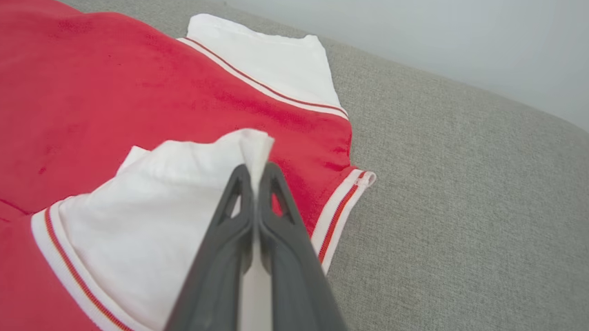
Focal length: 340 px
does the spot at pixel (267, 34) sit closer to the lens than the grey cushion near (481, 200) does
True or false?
false
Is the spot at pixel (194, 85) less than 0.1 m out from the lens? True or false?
false
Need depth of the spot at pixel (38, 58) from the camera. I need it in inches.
Somewhere near 9.4 in.
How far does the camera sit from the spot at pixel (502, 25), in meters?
Depth: 0.433 m.
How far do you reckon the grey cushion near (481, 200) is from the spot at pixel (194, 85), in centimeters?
It comes to 23.6 cm.
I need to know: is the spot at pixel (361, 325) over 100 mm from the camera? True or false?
true
